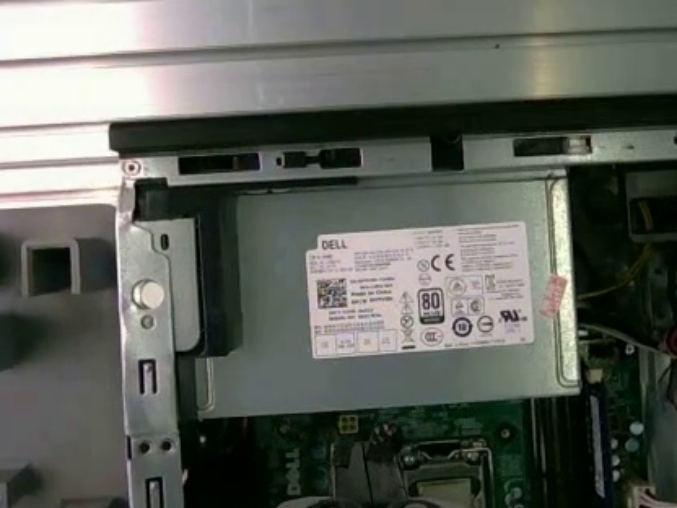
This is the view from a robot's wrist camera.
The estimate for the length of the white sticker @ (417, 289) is 7.6 centimeters.
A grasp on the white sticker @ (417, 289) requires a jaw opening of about 4.2 centimeters.
